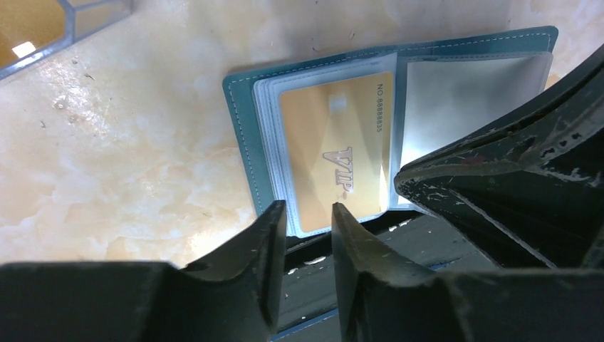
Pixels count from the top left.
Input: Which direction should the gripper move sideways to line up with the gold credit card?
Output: right
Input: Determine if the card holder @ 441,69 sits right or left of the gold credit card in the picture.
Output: right
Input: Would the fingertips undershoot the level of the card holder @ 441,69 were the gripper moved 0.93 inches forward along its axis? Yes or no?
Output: Yes.
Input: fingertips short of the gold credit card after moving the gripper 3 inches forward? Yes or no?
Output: No.
